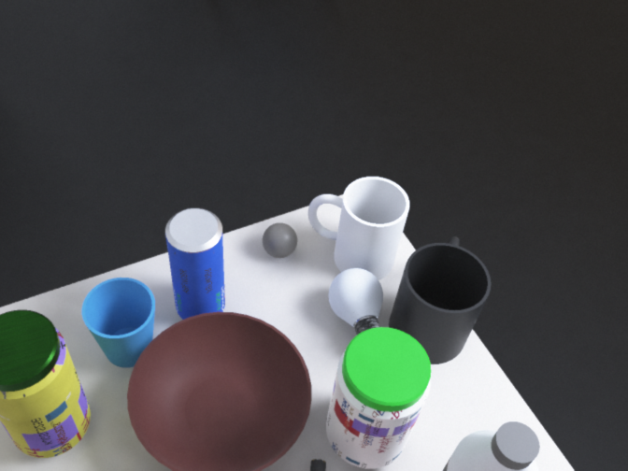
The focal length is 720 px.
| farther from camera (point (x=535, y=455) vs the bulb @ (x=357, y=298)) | The bulb @ (x=357, y=298) |
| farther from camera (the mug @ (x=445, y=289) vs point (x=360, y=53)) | Point (x=360, y=53) |
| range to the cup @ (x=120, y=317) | 72.2 centimeters |
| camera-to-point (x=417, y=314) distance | 68.8 centimeters |
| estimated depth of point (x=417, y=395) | 57.3 centimeters |
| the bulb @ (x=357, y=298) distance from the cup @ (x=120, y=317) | 24.3 centimeters |
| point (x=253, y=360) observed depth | 71.4 centimeters |
